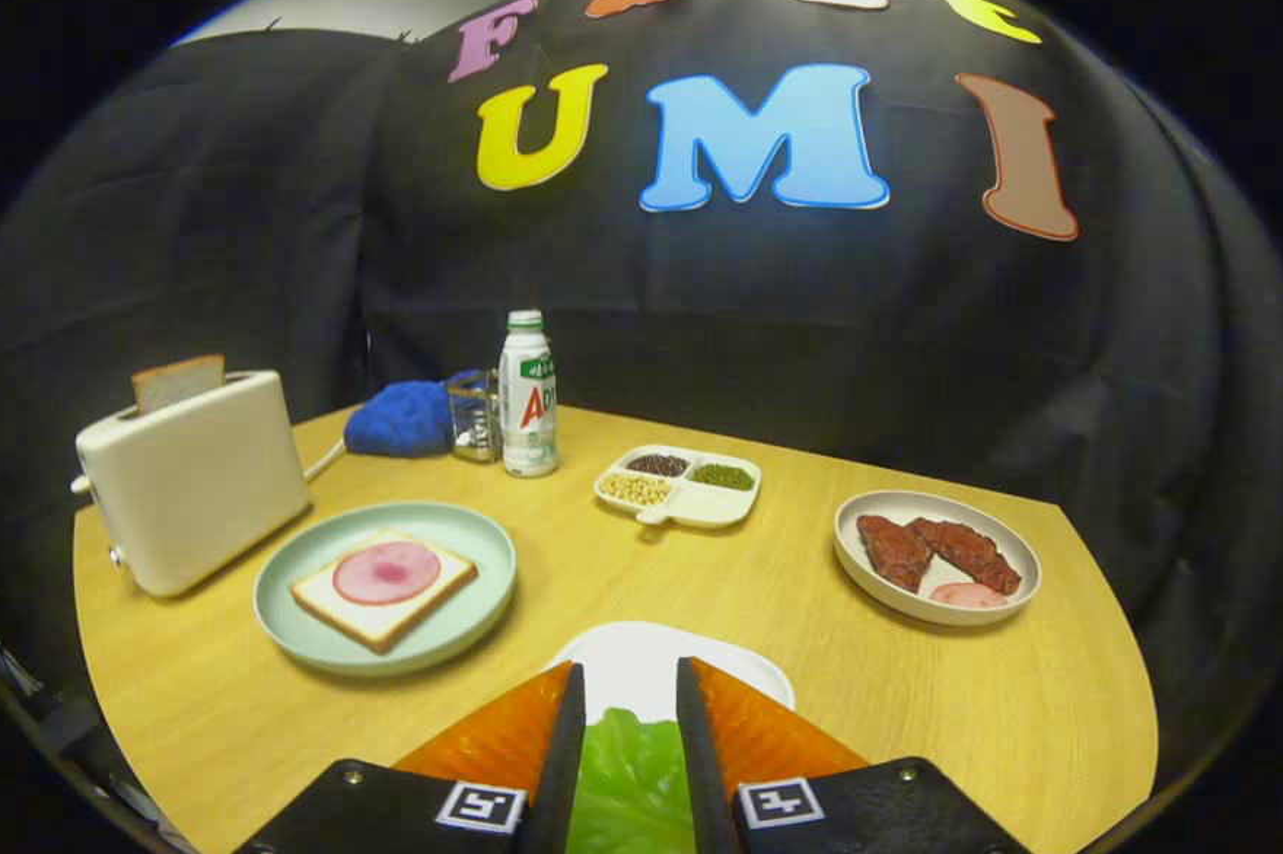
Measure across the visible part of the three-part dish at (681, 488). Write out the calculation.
Actual size ≈ 16.6 cm
Edges: (597, 476), (756, 499)
Apparent size = √((756 - 597)² + (499 - 476)²) = 161 px
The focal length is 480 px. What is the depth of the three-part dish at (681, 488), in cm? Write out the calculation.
Depth = focal length · actual size / apparent size = 480 · 16.6 / 161 = 49.5 cm
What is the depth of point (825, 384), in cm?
60.0
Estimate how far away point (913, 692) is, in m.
0.237
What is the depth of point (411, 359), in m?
0.979
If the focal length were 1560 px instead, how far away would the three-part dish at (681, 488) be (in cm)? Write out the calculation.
Depth = focal length · actual size / apparent size = 1560 · 16.6 / 161 = 160.8 cm
